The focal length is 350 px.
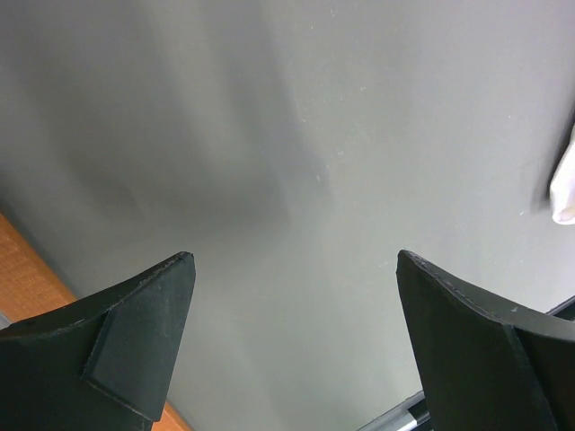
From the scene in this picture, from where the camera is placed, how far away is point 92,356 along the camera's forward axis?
7.6 centimetres

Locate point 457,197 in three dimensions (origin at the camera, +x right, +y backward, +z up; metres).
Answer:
(0.109, -0.229, 0.013)

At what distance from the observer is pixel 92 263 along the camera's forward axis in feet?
0.51

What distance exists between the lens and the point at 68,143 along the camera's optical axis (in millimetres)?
133

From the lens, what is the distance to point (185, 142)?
150 millimetres

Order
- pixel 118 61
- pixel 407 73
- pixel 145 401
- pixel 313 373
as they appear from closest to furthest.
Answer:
pixel 145 401
pixel 118 61
pixel 407 73
pixel 313 373

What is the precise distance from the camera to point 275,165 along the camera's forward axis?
170mm

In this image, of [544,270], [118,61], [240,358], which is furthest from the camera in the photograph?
[544,270]

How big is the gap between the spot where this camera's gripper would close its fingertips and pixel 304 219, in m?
0.04

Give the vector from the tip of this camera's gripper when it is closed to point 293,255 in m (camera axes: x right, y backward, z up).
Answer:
(0.000, -0.048, -0.003)

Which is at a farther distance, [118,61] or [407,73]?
[407,73]

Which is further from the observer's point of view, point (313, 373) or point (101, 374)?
point (313, 373)

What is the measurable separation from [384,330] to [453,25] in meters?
0.20

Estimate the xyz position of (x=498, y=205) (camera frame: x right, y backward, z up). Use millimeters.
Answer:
(148, -250, 8)

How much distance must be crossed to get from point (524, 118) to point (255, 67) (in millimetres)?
182

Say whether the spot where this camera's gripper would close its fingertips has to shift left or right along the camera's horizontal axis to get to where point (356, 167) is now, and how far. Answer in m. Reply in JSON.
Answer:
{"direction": "right", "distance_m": 0.033}

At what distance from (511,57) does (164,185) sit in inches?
8.01

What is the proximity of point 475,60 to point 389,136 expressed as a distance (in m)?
0.06

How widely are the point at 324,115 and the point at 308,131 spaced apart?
0.01 m

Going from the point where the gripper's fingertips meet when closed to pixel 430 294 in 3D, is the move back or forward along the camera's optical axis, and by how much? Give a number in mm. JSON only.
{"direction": "back", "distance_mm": 38}

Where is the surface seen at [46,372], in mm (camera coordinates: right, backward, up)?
(-44, -63, -28)

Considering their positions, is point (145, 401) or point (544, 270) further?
point (544, 270)

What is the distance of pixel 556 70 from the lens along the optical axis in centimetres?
21.8

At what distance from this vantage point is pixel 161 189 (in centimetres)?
15.4

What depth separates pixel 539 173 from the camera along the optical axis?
9.99 inches

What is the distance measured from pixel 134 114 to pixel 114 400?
102mm

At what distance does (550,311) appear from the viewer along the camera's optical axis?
0.36m
